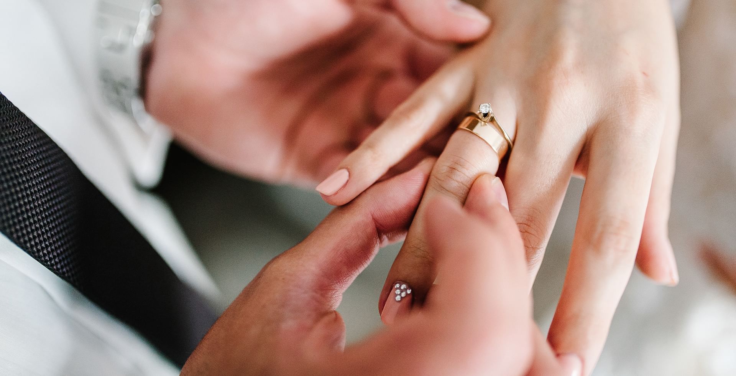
**Question:** How long does the gold wedding ring at (x=488, y=130) measure from end to end? Answer in inches.
**Answer:** 0.7 inches

